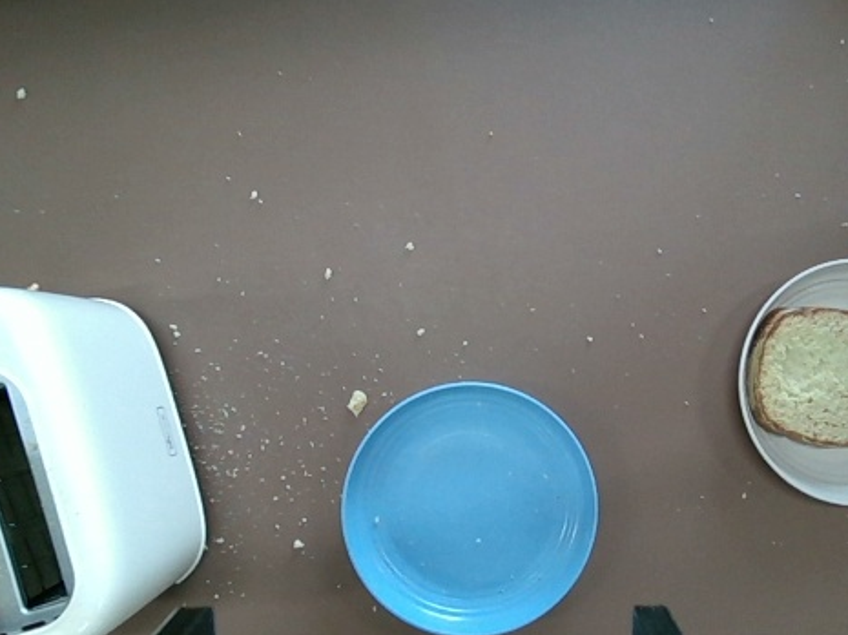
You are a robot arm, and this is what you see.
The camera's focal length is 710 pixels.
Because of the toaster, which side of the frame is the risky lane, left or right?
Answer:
left
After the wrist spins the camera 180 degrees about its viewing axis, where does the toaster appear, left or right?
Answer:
right
